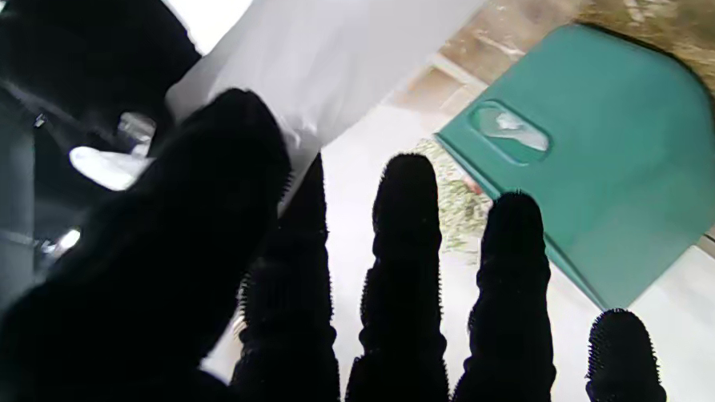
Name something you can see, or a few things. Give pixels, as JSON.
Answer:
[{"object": "film", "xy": [337, 28]}]

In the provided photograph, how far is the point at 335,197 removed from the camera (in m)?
1.011

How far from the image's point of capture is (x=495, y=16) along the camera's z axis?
1.522ft

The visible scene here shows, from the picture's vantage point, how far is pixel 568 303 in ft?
2.003

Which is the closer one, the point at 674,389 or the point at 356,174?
the point at 674,389

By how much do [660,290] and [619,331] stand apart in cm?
53.6

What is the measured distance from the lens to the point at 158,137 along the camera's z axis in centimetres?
16.2

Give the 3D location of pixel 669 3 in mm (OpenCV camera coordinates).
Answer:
(181, -114, 249)

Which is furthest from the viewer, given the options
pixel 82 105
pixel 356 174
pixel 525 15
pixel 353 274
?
pixel 356 174

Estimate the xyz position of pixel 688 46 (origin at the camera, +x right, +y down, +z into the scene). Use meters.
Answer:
(0.203, -0.095, 0.262)

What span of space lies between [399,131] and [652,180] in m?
0.704

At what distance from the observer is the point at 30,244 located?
282.6cm

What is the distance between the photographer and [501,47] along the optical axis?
1.703ft

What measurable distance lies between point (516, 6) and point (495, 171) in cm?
19.6

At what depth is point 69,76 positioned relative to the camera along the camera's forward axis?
6.31 inches

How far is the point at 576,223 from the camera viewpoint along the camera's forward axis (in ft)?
0.946

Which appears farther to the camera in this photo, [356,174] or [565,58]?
[356,174]

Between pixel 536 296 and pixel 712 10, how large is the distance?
216 millimetres
